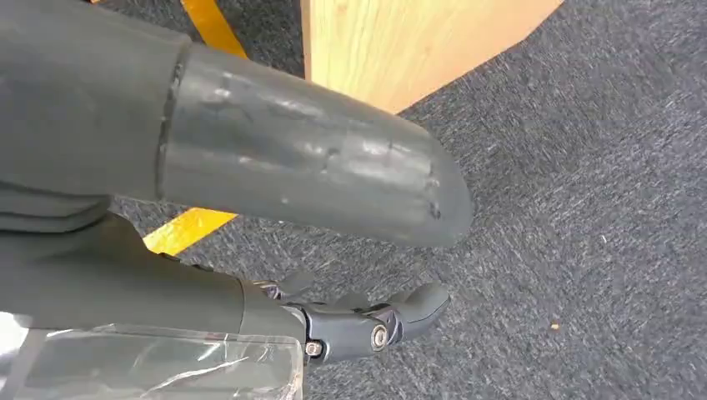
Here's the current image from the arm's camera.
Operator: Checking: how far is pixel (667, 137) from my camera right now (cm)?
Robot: 80.0 cm
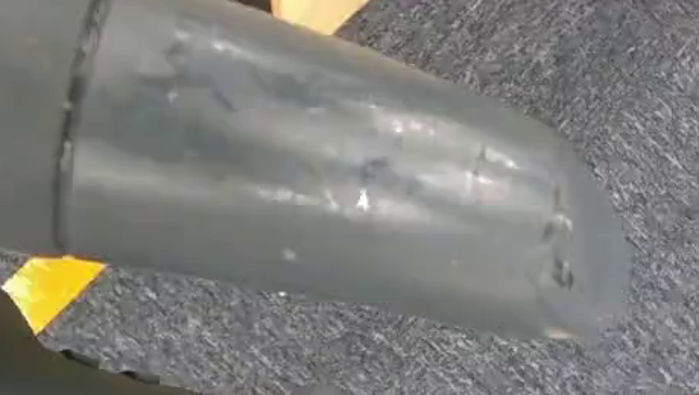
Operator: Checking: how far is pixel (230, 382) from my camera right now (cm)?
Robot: 67.9 cm
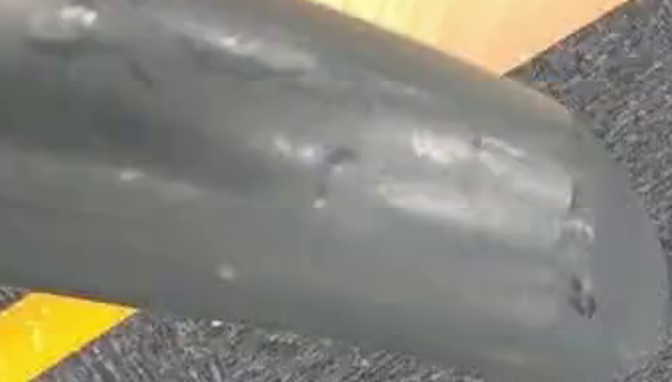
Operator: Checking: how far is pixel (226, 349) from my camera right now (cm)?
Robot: 67.7 cm
